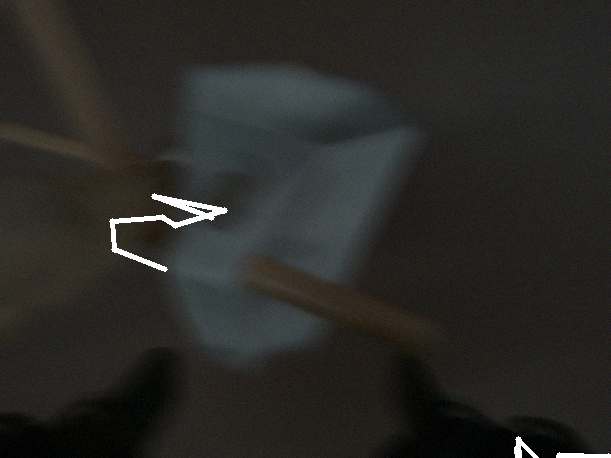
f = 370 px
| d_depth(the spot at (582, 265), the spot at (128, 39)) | 10 cm |
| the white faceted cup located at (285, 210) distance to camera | 10 cm |
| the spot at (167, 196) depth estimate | 11 cm |
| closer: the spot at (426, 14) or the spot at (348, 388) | the spot at (426, 14) |
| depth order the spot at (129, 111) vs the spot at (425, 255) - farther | the spot at (425, 255) |
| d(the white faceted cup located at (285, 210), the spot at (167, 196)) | 4 cm |
